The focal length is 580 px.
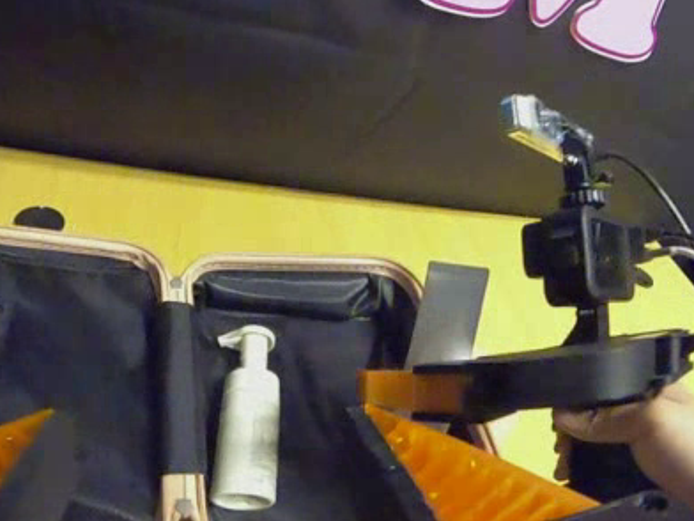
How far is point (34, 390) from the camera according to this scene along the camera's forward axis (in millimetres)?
347

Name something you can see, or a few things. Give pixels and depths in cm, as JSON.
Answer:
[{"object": "suitcase", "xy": [128, 399], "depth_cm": 37.4}]

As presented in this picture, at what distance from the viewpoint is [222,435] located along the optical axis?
0.40 m

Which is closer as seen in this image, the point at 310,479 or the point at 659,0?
the point at 310,479

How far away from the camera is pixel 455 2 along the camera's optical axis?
18.85 inches

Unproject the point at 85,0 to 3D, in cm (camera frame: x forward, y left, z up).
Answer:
(39.4, 21.2, 24.1)

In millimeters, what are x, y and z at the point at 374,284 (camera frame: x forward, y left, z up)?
(565, -27, -27)

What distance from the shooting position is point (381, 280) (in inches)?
22.31

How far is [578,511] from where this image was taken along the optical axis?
100 millimetres

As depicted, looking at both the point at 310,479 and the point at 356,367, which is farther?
the point at 356,367

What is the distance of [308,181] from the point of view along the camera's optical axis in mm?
683

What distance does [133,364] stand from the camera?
1.320ft

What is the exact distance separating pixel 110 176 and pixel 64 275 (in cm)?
24.8

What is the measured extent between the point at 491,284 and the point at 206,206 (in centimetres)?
37.7

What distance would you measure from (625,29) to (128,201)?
63.3cm

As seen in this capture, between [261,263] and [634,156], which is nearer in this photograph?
[261,263]

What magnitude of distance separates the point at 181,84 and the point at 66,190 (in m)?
0.22

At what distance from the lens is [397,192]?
28.40 inches
